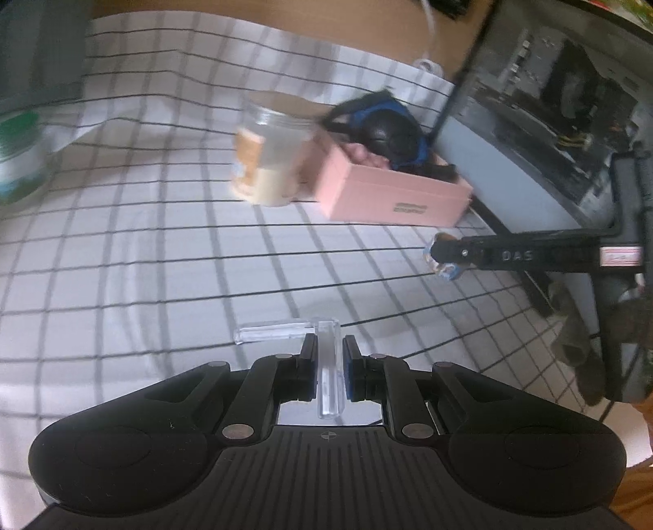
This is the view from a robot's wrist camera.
From where the camera sits, does the surface at (x=489, y=197) lie nearer than the surface at (x=197, y=265)? Return a boolean.
False
Nearer to camera: the surface at (x=477, y=114), or the surface at (x=404, y=266)?
surface at (x=404, y=266)
I'm wondering how far the surface at (x=197, y=265) is from the surface at (x=412, y=29). Report lengths in centimeters. Digits only.
49.7
Can you tell if the surface at (x=81, y=226) is more than 9 centimetres away from the camera? Return a boolean.
True
How far off is the surface at (x=489, y=197) from the surface at (x=179, y=170) (centimeters)? Digits only.
43.0
Tell me the distance from the camera to the surface at (x=412, y=29). Report lengths in centimeters. Digits only.
37.4
